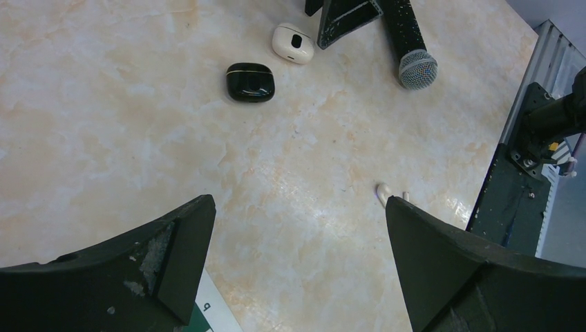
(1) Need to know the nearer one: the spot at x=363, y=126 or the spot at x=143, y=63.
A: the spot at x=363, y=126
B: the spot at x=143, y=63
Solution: B
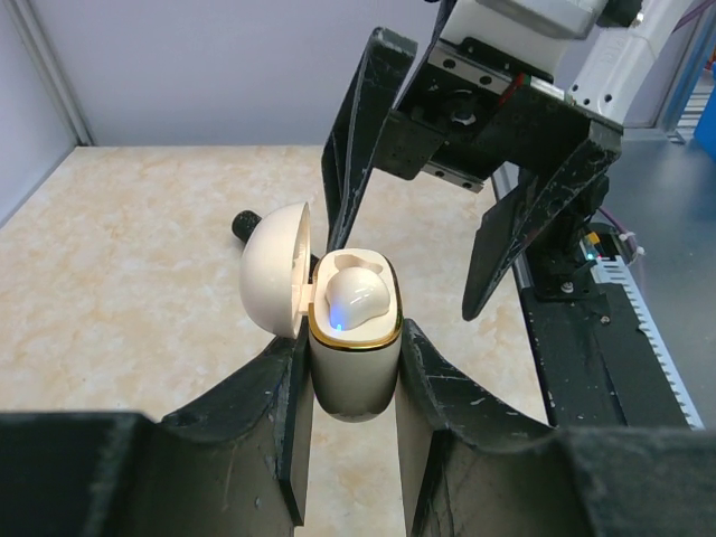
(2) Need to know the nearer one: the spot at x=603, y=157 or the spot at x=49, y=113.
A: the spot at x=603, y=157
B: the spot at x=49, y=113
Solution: A
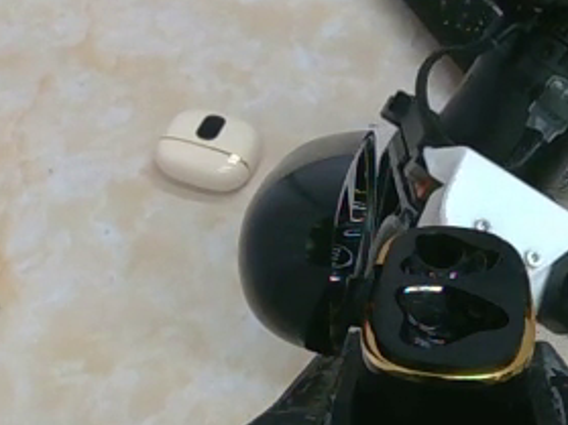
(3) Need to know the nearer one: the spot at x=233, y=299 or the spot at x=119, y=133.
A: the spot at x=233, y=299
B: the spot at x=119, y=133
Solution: A
